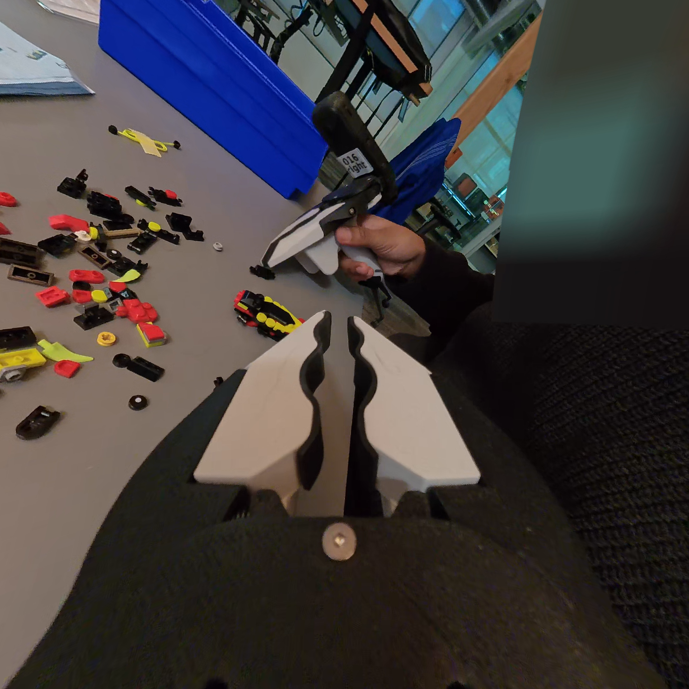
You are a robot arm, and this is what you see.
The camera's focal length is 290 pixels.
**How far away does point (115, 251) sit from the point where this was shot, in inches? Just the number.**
7.7

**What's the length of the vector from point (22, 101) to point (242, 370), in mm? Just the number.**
315

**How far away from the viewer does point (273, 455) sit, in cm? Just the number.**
6.8

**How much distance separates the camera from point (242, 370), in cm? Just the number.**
9.5

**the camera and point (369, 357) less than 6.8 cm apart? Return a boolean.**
false

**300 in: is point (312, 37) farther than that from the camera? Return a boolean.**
false

